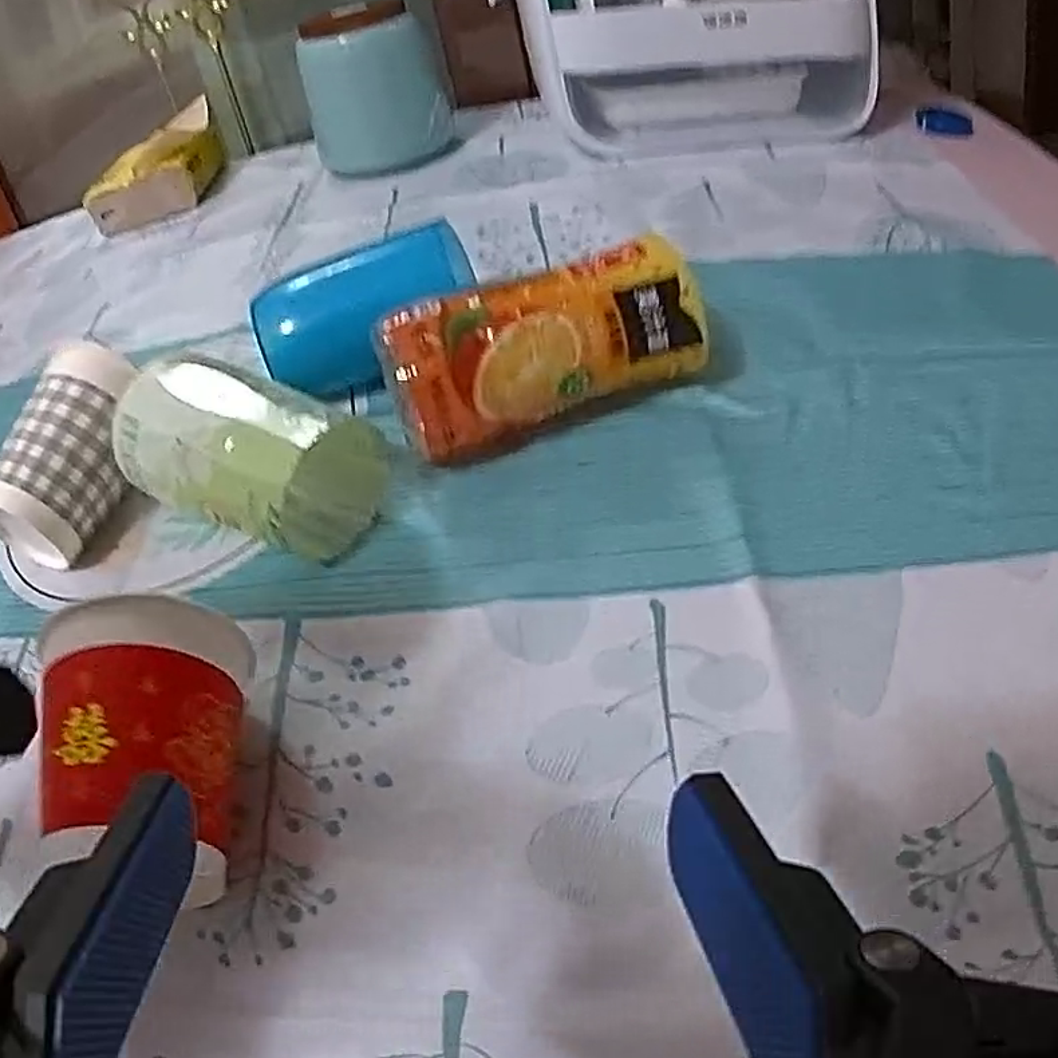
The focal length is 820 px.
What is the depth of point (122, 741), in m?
0.200
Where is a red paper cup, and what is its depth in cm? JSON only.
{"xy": [142, 675], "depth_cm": 21.0}
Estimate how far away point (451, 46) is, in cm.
69.1
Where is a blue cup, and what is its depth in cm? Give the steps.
Pixel: (312, 324)
Edges: (265, 356), (473, 274)
Size in the image = √((473 − 265)² + (356 − 274)²) = 224 px
Real size ≈ 9.9 cm
Depth = focal length × real size ÷ size in the image = 820 × 9.9 ÷ 224 = 36.2 cm
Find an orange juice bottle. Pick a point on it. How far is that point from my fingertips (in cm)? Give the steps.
Where the fingertips would meet: pixel (438, 793), depth ≈ 12.9 cm
Orange juice bottle: pixel (477, 367), depth ≈ 29.5 cm
Forward = object depth − fingertip depth = 29.5 − 12.9 = 16.6 cm
Right of the fingertips ≈ 1.6 cm
Down from the fingertips ≈ -11.0 cm
Straight-line distance = √(forward² + right² + down²) = √(16.6² + 1.6² + (-11.0)²) = 20.0 cm
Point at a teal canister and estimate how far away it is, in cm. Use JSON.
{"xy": [379, 107], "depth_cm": 55.6}
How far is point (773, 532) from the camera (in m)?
0.271
